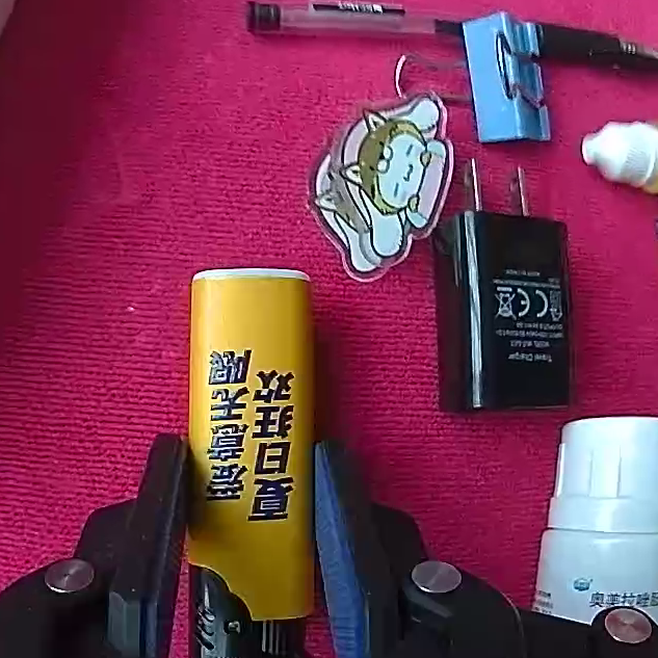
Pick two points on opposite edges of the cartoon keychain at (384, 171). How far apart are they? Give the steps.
Actual size ≈ 2.9 cm
Edges: (355, 120), (423, 236)
Size in the image = √((423 - 355)² + (236 - 120)²) = 134 px
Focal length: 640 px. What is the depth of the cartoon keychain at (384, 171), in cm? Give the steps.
Distance = focal length · actual size / size in the image = 640 · 2.9 / 134 = 13.9 cm
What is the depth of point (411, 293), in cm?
14.3
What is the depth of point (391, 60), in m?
0.155
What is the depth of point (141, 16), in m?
0.151
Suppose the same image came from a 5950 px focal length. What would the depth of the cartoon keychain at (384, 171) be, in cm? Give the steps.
Distance = focal length · actual size / size in the image = 5950 · 2.9 / 134 = 128.8 cm
